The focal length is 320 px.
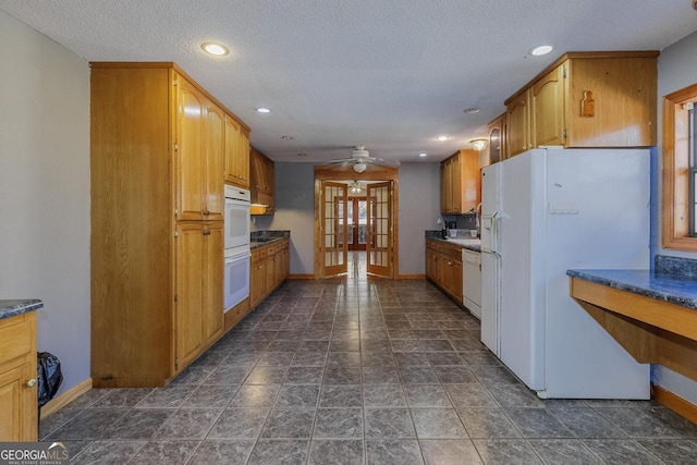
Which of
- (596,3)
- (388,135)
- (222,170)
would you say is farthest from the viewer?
(388,135)

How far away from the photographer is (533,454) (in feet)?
5.39

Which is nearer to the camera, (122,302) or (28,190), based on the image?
(28,190)

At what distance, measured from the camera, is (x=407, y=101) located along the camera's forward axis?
3047mm

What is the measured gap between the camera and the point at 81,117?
2223mm

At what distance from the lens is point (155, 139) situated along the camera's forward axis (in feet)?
7.51

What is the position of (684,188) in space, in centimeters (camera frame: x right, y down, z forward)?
(219, -28, 208)

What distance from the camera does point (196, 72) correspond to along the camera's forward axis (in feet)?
8.05

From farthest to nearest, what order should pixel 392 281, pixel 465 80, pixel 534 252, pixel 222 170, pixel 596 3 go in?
pixel 392 281, pixel 222 170, pixel 465 80, pixel 534 252, pixel 596 3

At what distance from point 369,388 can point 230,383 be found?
3.39ft

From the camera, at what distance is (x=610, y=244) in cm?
217

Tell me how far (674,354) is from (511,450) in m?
1.33

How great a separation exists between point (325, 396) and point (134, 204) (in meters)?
1.92

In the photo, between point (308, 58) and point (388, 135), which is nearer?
point (308, 58)

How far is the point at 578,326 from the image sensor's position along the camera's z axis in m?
2.15

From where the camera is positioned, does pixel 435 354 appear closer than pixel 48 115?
No

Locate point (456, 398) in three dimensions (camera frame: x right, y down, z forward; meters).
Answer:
(0.73, 1.12, 2.16)

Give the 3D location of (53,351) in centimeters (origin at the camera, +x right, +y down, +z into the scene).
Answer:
(-188, 76, 204)

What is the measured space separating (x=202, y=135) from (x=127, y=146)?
56 cm

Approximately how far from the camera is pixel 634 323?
212 centimetres

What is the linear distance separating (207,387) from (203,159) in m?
1.79

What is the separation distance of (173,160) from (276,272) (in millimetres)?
3223

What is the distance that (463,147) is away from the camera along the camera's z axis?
5.08 m
